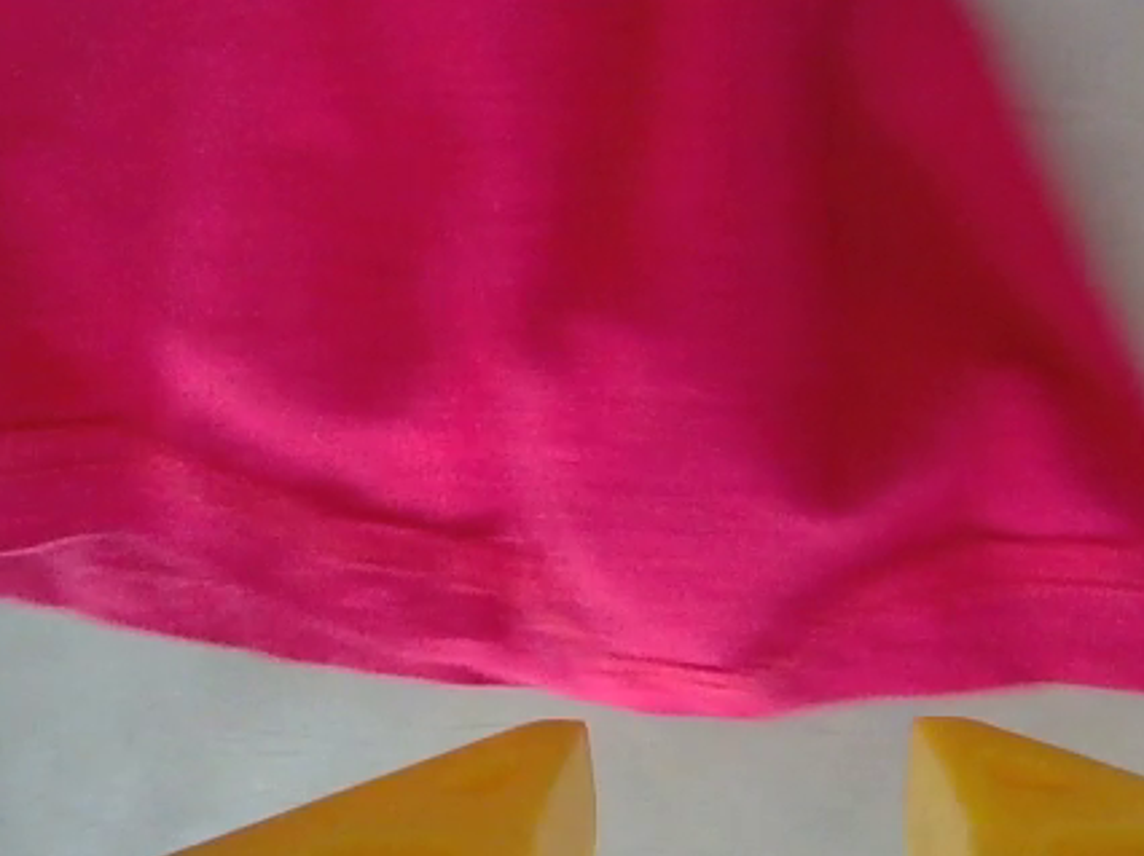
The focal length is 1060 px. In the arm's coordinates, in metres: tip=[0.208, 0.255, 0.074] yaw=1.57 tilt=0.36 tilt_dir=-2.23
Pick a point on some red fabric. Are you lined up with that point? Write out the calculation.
Red fabric: at (476, 237)
Going straight down, the gripper lands at: (854, 551)
Gap right in the picture ≈ -0.058 m
Gap up in the picture ≈ 0.040 m
Picture right, in the arm's axes = (cos(yaw), sin(yaw)) = (cos(1.57), sin(1.57)) = (0.001, 1.000)
Picture up, in the arm's axes = (-sin(yaw), cos(yaw)) = (-1.000, 0.001)
Move = gap right · picture right + gap up · picture up = -0.058 · (0.001, 1.000) + 0.040 · (-1.000, 0.001) = (-0.040, -0.058) m
New position = tip + move = (0.208, 0.255) + (-0.040, -0.058) = (0.168, 0.197) m
Length of the move = √((-0.040)² + (-0.058)²) = 0.070 m
Lined up (within 0.02 m)? 0.070 ≥ 0.02, so no
